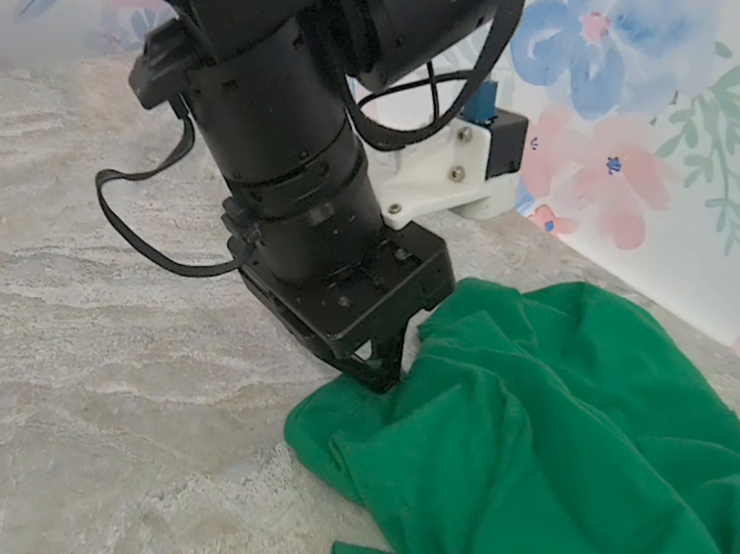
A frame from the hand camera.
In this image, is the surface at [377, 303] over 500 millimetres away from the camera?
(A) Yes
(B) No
(B)
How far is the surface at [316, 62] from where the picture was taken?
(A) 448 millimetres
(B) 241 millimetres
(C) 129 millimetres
(B)
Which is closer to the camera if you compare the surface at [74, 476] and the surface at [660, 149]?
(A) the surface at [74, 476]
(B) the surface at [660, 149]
(A)
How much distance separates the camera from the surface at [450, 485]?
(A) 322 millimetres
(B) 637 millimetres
(A)
